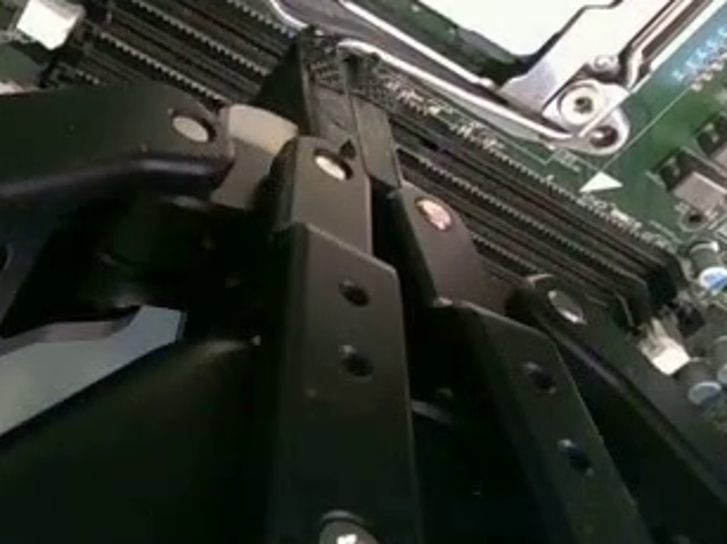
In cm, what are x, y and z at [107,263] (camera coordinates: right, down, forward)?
(-2.9, -0.1, 10.4)

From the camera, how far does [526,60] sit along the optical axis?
176 millimetres

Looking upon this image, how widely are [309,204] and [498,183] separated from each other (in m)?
0.098

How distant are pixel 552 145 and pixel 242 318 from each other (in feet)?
0.370

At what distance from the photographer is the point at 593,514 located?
8.2 centimetres

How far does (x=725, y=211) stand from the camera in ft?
0.682

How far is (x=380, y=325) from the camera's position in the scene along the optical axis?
9.1cm

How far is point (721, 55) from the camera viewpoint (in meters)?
0.181

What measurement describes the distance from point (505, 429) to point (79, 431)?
3.8 centimetres

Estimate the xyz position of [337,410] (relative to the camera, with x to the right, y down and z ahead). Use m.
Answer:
(-0.002, 0.011, 0.078)

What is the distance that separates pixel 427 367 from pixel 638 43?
0.096 meters

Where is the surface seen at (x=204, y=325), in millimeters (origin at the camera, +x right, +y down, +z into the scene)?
(-18, 6, 108)

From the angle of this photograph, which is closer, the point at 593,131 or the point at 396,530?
the point at 396,530

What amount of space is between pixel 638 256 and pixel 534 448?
0.442 ft

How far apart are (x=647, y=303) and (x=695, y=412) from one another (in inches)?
4.13

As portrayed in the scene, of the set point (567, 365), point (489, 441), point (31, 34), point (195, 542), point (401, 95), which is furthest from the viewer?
point (401, 95)

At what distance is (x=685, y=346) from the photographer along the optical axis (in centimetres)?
23.6

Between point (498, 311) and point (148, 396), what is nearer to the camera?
point (148, 396)

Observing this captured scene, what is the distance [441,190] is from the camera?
20.0 centimetres

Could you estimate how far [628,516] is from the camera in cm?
8.5

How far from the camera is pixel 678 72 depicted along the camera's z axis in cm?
18.4

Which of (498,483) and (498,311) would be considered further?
(498,311)

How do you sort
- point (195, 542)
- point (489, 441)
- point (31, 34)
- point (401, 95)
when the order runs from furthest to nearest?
point (401, 95)
point (31, 34)
point (489, 441)
point (195, 542)
